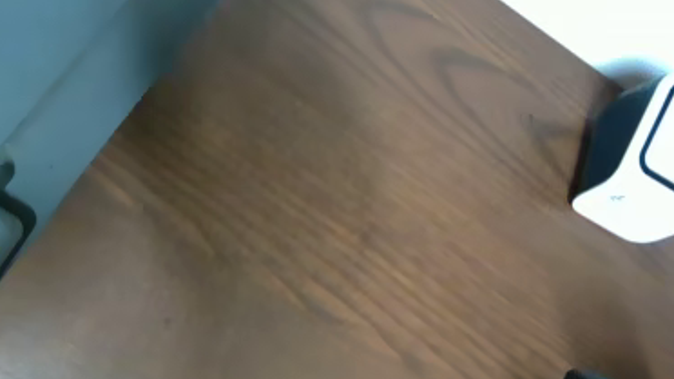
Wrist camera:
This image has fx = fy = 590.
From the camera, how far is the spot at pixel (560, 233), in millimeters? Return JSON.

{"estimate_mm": 538}

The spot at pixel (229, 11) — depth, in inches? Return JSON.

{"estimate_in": 18}

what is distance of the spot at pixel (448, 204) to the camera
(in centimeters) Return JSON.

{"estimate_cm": 49}

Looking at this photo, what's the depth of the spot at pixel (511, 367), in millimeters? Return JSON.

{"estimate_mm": 483}

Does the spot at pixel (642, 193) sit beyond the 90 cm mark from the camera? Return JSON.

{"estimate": false}

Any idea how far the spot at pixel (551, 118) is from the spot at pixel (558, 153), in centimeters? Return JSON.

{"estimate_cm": 3}

